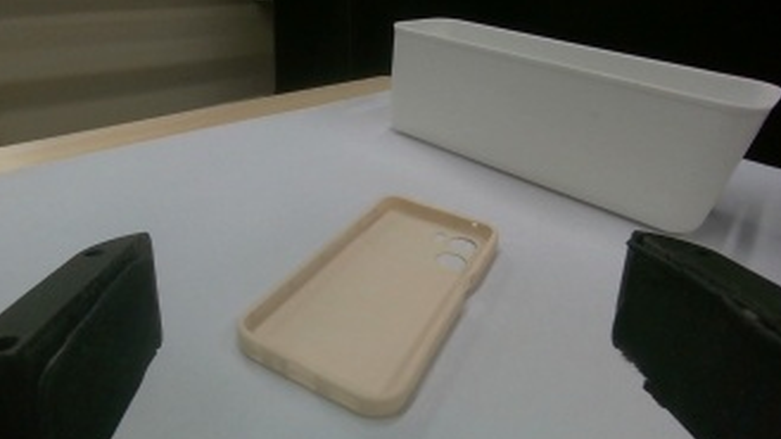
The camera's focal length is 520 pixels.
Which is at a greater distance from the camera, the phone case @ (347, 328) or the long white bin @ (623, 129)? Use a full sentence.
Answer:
Of the phone case @ (347, 328) and the long white bin @ (623, 129), the one farther from the camera is the long white bin.
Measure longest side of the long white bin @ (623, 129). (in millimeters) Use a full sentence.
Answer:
The real-world length of the long white bin @ (623, 129) comes to approximately 256mm.
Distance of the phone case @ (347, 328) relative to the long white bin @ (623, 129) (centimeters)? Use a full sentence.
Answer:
From the long white bin @ (623, 129) to the phone case @ (347, 328) it is 23.9cm.
